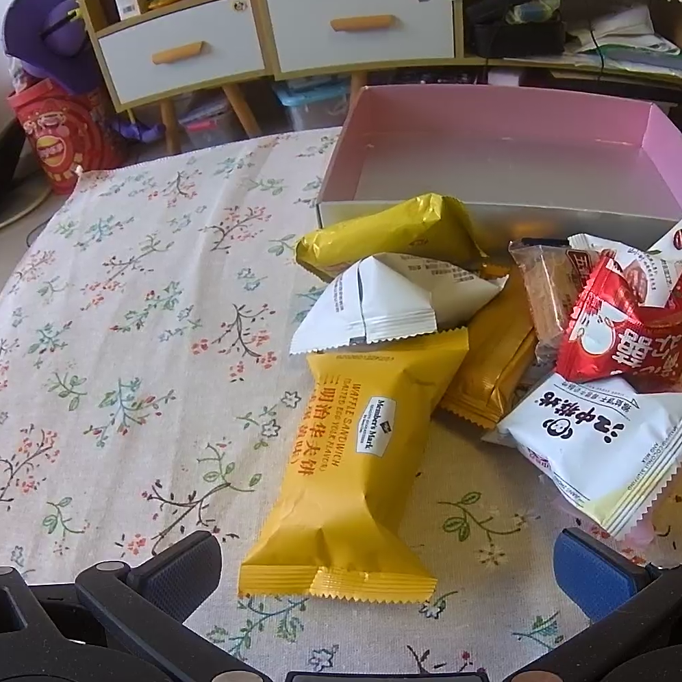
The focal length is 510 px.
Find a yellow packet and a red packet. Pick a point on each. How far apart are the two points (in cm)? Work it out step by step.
Yellow packet: pixel (328, 539), depth ≈ 16.8 cm
Red packet: pixel (613, 335), depth ≈ 17.3 cm
Difference in the image plane ≈ 12.4 cm
Depth difference = 17.3 - 16.8 = 0.5 cm
Total distance = sqrt(difference in the image plane^2 + depth difference^2) = sqrt(12.4^2 + 0.5^2) = 12.4 cm
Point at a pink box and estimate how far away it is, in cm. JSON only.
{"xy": [537, 162], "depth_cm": 35.1}
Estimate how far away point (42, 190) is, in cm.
112.3
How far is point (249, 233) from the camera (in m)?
0.330
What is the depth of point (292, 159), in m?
0.387
